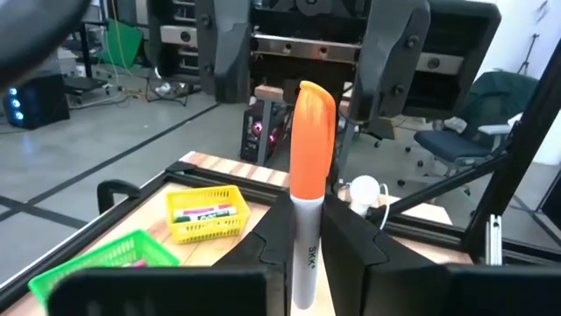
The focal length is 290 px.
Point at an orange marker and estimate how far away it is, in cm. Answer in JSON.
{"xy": [312, 140], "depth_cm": 9.0}
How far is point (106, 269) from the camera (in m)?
0.04
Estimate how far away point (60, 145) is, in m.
2.67
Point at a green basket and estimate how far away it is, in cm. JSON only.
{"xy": [135, 247], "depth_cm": 47.0}
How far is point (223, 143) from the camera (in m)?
3.17
